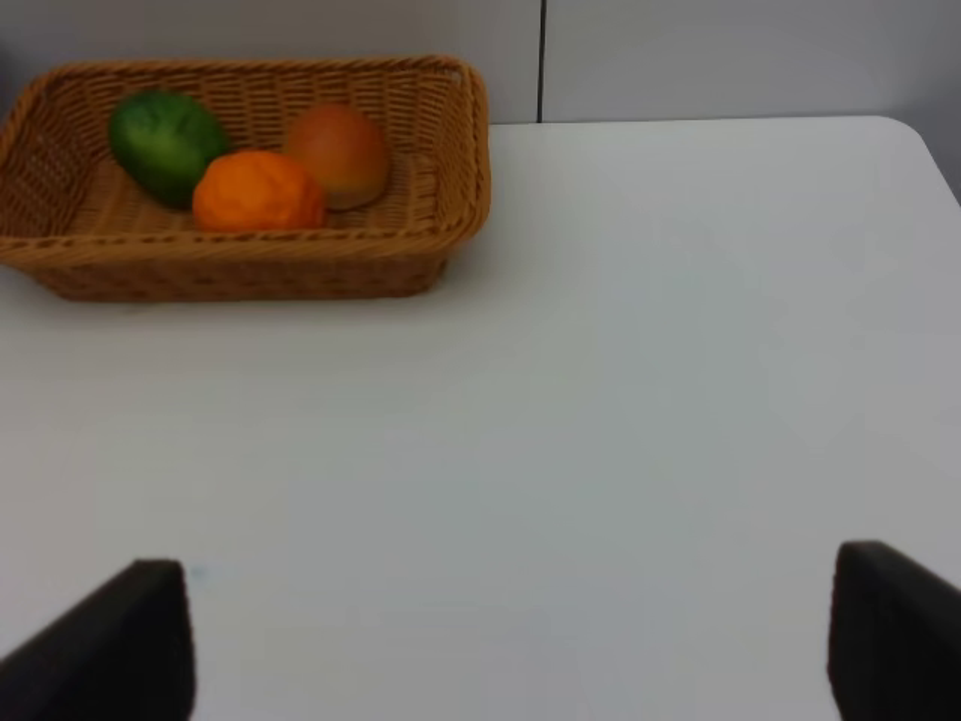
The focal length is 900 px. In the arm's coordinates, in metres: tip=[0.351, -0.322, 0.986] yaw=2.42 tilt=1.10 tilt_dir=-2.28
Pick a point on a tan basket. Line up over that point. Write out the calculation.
Tan basket: pixel (239, 269)
Where the gripper would land: below the image
Gap right in the image ≈ -0.143 m
Gap up in the image ≈ 0.318 m
Image right, in the arm's axes = (cos(yaw), sin(yaw)) = (cos(2.42), sin(2.42)) = (-0.751, 0.661)
Image up, in the arm's axes = (-sin(yaw), cos(yaw)) = (-0.661, -0.751)
Move = gap right × image right + gap up × image up = -0.143 × (-0.751, 0.661) + 0.318 × (-0.661, -0.751) = (-0.103, -0.333) m
Target = tip + move = (0.351, -0.322) + (-0.103, -0.333) = (0.248, -0.655) m
Distance to move = √((-0.103)² + (-0.333)²) = 0.349 m
Lined up before moving (within 0.02 m)? 0.349 ≥ 0.02, so no
